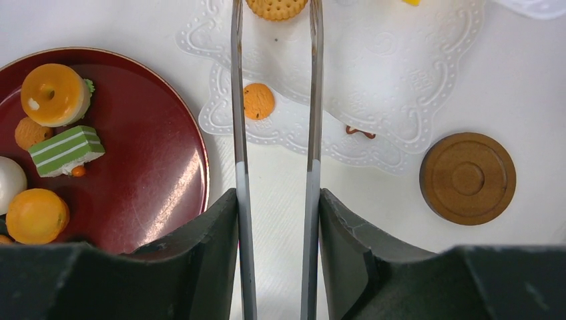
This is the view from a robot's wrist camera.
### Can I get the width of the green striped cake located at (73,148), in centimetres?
3.9

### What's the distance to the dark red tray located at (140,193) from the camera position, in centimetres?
34.0

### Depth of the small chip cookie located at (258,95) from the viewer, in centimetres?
33.7

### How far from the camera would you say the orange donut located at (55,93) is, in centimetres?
30.9

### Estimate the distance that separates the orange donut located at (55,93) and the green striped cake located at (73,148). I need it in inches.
2.5

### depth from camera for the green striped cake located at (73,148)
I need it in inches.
12.3

